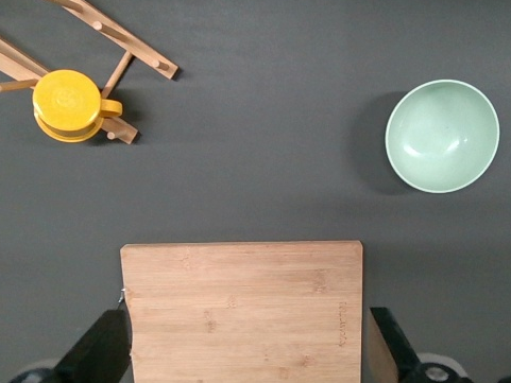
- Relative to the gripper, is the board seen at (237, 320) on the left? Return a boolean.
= True
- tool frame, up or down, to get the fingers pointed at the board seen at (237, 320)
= down
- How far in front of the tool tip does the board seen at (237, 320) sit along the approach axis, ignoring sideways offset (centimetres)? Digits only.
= 40.0
